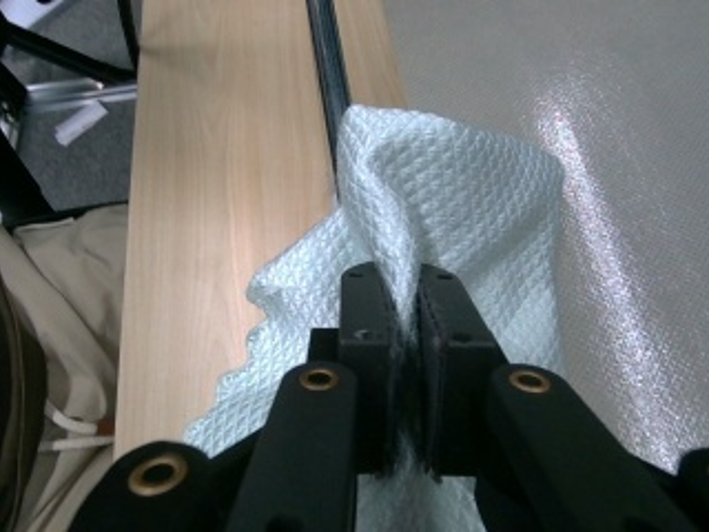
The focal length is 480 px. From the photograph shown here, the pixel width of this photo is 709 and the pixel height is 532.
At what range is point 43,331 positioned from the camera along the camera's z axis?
39.6 cm

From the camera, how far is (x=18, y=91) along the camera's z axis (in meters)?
1.237

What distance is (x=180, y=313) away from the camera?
33.3 centimetres

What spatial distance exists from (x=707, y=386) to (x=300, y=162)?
310 millimetres

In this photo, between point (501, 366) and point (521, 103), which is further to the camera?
point (521, 103)

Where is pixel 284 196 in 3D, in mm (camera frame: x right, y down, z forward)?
(-53, -53, 367)

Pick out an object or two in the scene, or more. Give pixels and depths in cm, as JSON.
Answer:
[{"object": "wooden tabletop", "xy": [213, 167], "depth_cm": 38.2}, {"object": "waffle-textured cloth", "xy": [455, 200], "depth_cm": 14.0}]

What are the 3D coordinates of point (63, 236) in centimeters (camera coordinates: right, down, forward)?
(-26.6, -2.7, 43.3)

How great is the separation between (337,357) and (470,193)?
83 millimetres

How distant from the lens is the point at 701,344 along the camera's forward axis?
11.83 inches

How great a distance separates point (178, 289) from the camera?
13.41 inches

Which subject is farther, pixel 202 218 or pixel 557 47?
pixel 557 47

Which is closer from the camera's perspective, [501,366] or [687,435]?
[501,366]

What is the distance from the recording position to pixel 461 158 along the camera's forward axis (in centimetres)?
14.0

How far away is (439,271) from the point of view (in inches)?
4.28

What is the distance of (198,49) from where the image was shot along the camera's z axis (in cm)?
43.5

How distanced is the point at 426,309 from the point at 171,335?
0.910 feet

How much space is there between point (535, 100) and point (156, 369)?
1.146 ft
